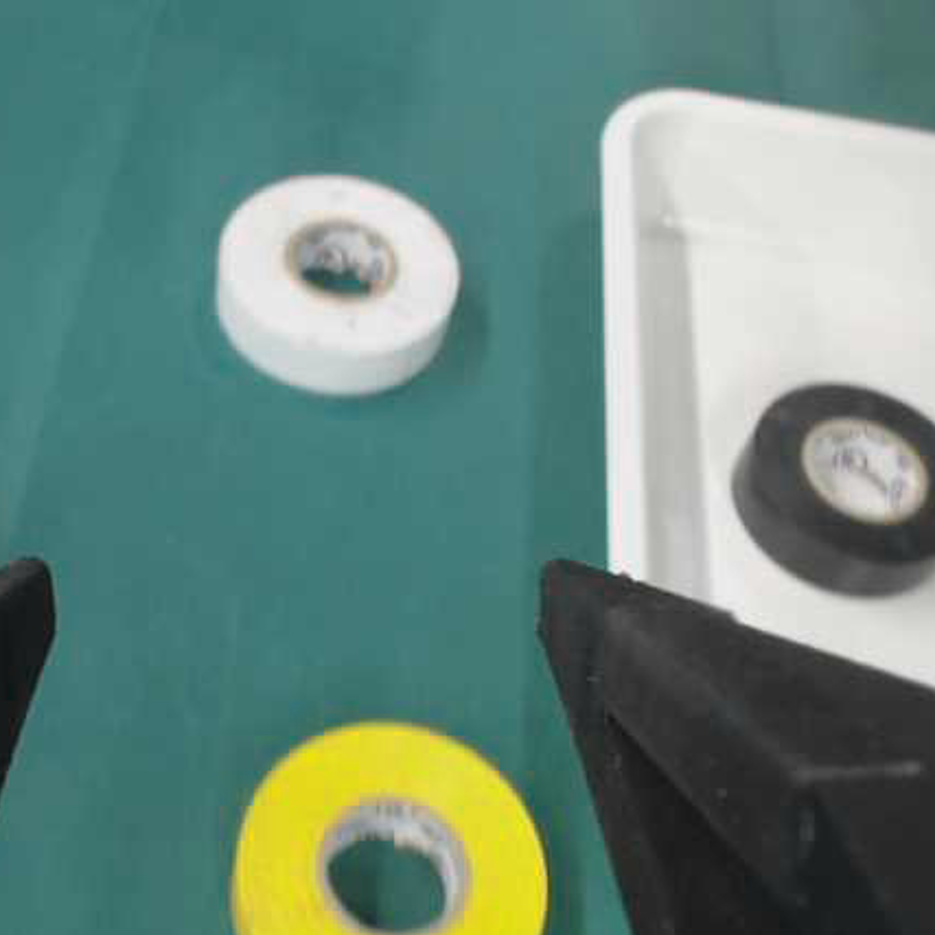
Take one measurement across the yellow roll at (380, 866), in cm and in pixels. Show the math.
Real size ~ 7.2 cm
Opposite edges: (235, 866), (544, 866)
Size in pixels = 544 - 235 = 309 px
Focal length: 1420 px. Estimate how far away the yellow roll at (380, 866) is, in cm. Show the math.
Distance from the camera = focal length * real size / size in pixels = 1420 * 7.2 / 309 = 33.1 cm
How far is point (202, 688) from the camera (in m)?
0.37
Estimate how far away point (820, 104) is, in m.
0.54
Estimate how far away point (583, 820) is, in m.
0.36
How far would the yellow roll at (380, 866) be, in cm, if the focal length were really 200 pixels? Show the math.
Distance from the camera = focal length * real size / size in pixels = 200 * 7.2 / 309 = 4.7 cm
